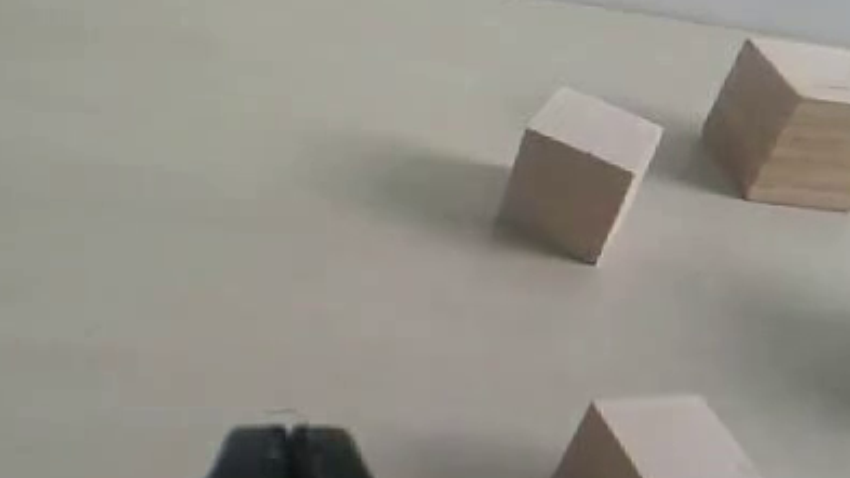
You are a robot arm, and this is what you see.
Q: Pushing it away from the image centre, which direction does the tan cube at (807, 122) go: left or right?
A: right
Q: Say the pale cube at (585, 169) is blown leftward. Does it drift toward the edge or the middle of the image?
A: the middle
Q: If I crop a thin strip at a time from the left side, which of the tan cube at (807, 122) or the pale cube at (585, 169) stays in the picture longer?
A: the tan cube
